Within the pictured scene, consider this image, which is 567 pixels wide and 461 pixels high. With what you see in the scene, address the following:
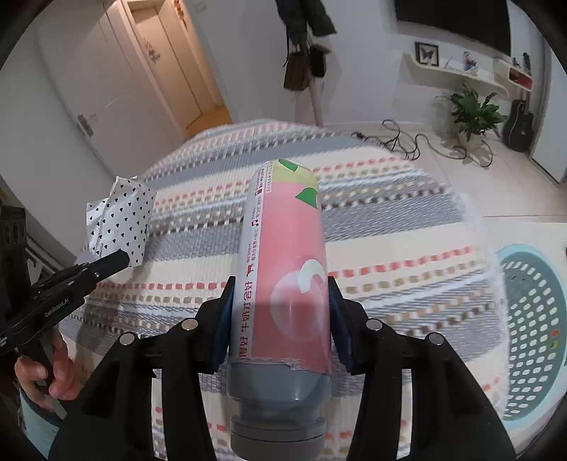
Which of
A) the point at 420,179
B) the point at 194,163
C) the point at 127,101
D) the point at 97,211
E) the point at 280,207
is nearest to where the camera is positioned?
the point at 280,207

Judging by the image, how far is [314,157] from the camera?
251 millimetres

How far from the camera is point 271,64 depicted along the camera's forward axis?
3.929 ft

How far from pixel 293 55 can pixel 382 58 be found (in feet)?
2.15

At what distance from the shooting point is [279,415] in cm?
6.5

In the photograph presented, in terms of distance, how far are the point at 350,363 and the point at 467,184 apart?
152.1 cm

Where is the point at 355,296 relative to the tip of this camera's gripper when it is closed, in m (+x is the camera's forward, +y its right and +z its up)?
(0.024, 0.054, -0.013)

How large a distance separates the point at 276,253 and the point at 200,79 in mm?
3337

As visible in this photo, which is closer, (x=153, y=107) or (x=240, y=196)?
(x=240, y=196)

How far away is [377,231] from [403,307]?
7.0 centimetres

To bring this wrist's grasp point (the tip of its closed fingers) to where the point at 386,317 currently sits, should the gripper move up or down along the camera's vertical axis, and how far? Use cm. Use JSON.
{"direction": "down", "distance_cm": 2.7}

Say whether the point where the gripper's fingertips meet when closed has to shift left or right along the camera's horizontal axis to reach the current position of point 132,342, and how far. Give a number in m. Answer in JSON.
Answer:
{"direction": "left", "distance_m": 0.058}

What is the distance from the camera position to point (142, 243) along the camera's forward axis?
0.608 feet

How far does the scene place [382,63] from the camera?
41.30 inches

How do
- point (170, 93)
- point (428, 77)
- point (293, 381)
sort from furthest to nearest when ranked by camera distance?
point (170, 93), point (428, 77), point (293, 381)

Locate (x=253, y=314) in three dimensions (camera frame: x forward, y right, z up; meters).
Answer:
(0.089, -0.013, -0.036)

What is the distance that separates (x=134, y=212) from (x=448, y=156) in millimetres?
1727

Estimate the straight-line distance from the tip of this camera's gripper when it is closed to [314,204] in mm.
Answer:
55

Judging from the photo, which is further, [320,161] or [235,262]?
[320,161]

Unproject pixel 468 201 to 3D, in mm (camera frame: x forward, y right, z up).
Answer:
(173, 203, 31)

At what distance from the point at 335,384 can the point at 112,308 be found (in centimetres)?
25.2

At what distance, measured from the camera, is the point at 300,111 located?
1489 mm

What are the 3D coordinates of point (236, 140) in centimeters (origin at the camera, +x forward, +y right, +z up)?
(31.9, -7.2, 14.0)

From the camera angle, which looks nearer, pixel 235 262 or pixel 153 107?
pixel 235 262

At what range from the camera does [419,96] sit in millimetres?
1172

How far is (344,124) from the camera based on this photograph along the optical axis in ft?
4.97

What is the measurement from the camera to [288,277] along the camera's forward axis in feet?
0.32
